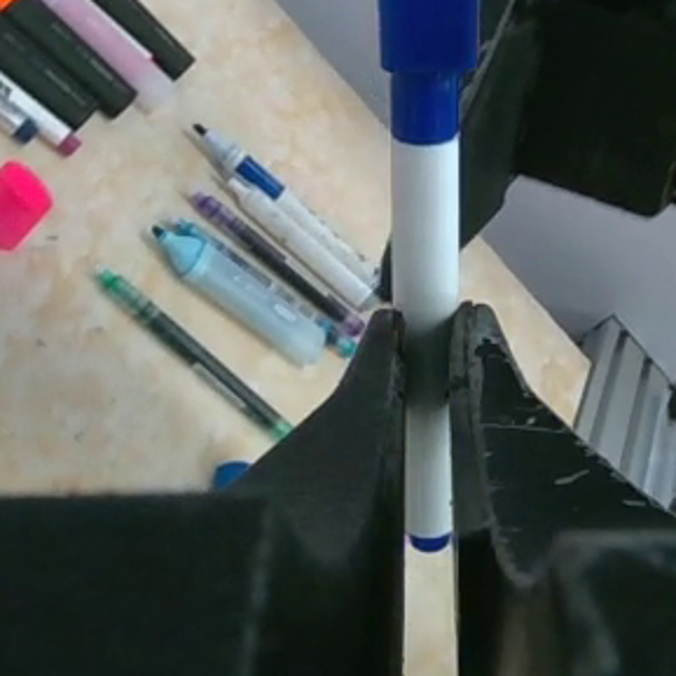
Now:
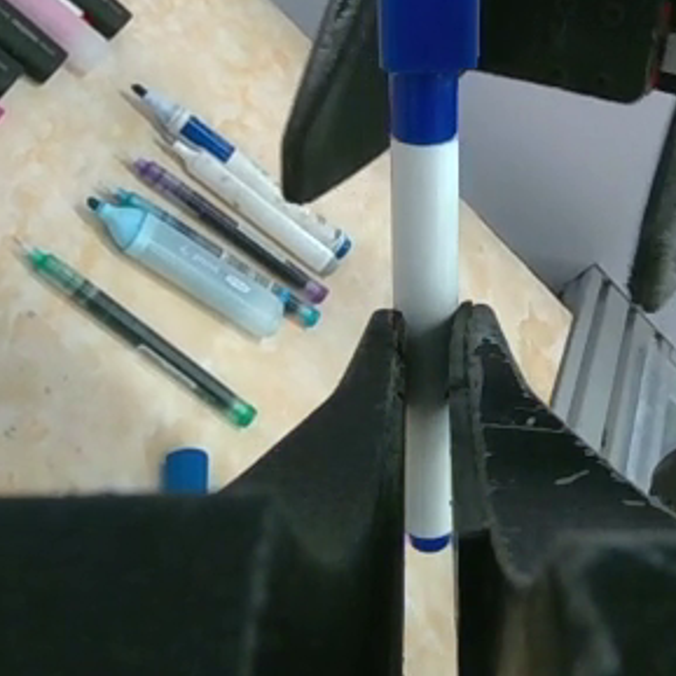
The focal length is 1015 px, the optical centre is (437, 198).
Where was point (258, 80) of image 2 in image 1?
[306, 125]
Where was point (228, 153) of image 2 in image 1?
[278, 191]
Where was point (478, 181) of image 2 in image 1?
[504, 230]
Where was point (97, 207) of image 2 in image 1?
[160, 234]
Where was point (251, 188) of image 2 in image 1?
[298, 225]
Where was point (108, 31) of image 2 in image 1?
[173, 73]
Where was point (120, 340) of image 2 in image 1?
[178, 358]
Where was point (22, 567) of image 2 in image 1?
on the gripper
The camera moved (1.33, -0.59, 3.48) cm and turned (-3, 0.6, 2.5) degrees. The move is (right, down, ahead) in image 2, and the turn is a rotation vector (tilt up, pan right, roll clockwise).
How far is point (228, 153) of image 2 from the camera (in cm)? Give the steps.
Match in image 1: (278, 191)
Lens distortion: small
Without the rotation = (278, 191) rotated by (3, -0.6, -2.5) degrees = (266, 145)
Disparity in x = 266 - 228 = 38 px
Pixels from centre = 266 - 437 = -171 px
Depth = (focal length * move right - pixels from centre * move ahead) / disparity = (1015 * 1.33 - (-171) * 3.48) / 38 = (1349.95 - (-595.08)) / 38 = 1945.03 / 38 = 51.2 cm
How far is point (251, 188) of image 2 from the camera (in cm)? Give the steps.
Match in image 1: (298, 225)
Lens distortion: small
Without the rotation = (298, 225) rotated by (3, -0.6, -2.5) degrees = (287, 178)
Disparity in x = 287 - 251 = 36 px
Pixels from centre = 287 - 437 = -150 px
Depth = (focal length * move right - pixels from centre * move ahead) / disparity = (1015 * 1.33 - (-150) * 3.48) / 36 = (1349.95 - (-522)) / 36 = 1871.95 / 36 = 52.0 cm
